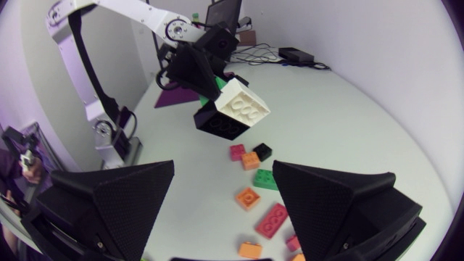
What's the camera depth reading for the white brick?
0.176 m

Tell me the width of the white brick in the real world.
0.034 m

